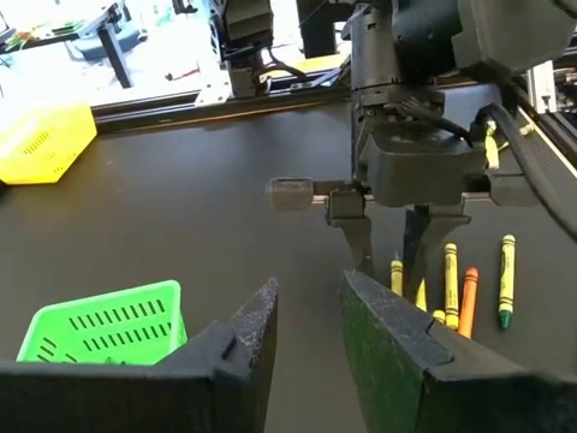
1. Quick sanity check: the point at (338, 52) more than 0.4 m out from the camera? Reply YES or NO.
YES
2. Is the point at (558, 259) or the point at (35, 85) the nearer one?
Of the point at (558, 259) and the point at (35, 85), nearest the camera position is the point at (558, 259).
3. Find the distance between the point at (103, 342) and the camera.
The point at (103, 342) is at a depth of 0.291 m.
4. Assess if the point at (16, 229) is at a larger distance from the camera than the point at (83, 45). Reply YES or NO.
NO
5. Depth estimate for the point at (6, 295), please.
The point at (6, 295) lies at roughly 0.377 m from the camera.
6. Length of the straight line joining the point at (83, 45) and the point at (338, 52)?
Measured point to point, the point at (83, 45) and the point at (338, 52) are 2.593 m apart.
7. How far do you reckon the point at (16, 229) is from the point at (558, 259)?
The straight-line distance between the point at (16, 229) and the point at (558, 259) is 0.571 m.
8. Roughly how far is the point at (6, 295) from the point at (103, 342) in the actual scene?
The real-world distance between the point at (6, 295) and the point at (103, 342) is approximately 0.170 m.
